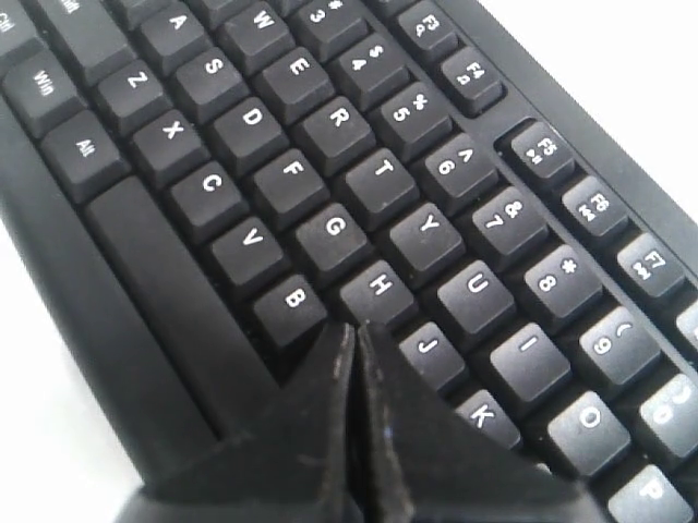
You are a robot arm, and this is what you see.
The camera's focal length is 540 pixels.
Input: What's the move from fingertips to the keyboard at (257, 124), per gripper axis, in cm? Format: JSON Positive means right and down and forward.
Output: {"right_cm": -2.5, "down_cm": -5.2, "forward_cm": 4.3}
